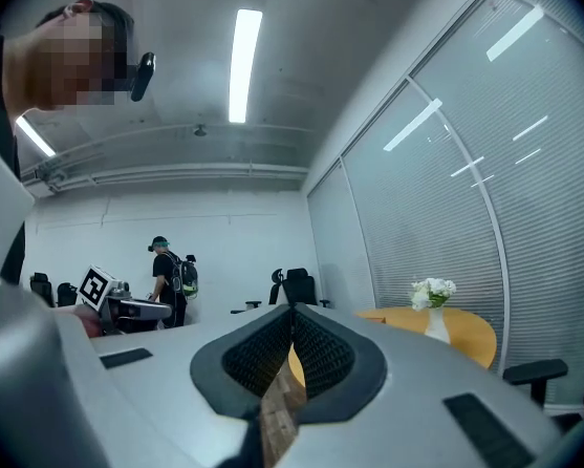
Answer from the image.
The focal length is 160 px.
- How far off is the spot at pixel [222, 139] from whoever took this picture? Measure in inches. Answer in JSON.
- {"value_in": 90}
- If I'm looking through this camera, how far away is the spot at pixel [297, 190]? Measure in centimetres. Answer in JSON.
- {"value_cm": 308}
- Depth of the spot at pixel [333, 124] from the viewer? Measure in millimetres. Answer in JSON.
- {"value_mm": 1784}
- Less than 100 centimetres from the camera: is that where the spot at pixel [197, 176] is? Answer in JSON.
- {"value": false}
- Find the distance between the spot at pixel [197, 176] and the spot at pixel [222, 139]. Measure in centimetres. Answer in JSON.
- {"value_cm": 77}
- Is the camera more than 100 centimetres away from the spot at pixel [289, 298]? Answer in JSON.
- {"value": true}
